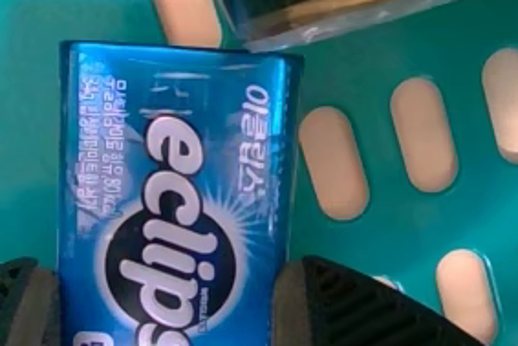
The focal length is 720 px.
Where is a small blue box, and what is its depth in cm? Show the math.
Location: (176, 136)
Edge pixels: (59, 260), (274, 275)
Apparent span = sqrt((274 - 59)^2 + (275 - 260)^2) = 216 px
Real span: about 3.6 cm
Distance = focal length * real span / apparent span = 720 * 3.6 / 216 = 12.0 cm
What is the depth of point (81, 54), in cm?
11.4
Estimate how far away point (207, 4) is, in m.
0.13
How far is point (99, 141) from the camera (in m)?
0.12
